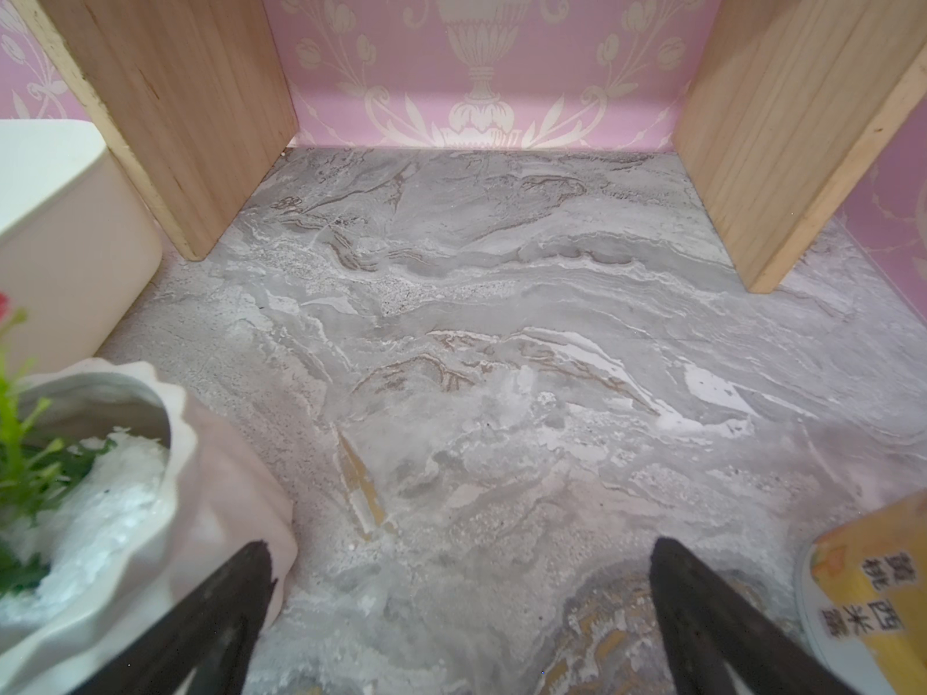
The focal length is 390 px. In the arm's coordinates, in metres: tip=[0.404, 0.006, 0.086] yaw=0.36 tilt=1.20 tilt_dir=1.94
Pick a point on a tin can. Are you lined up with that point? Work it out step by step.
Tin can: pixel (904, 577)
Going straight down, the gripper lands at: (461, 620)
Error right in the image ~ 0.130 m
Error up in the image ~ 0.004 m
Image right, in the arm's axes = (cos(yaw), sin(yaw)) = (cos(0.36), sin(0.36)) = (0.936, 0.352)
Image up, in the arm's axes = (-sin(yaw), cos(yaw)) = (-0.352, 0.936)
Move = error right * image right + error up * image up = 0.130 * (0.936, 0.352) + 0.004 * (-0.352, 0.936) = (0.120, 0.050) m
Goal = tip + move = (0.404, 0.006) + (0.120, 0.050) = (0.524, 0.056) m
Length of the move = sqrt(0.120**2 + 0.050**2) = 0.130 m
Lined up (within 0.02 m)? 0.130 >= 0.02, so no
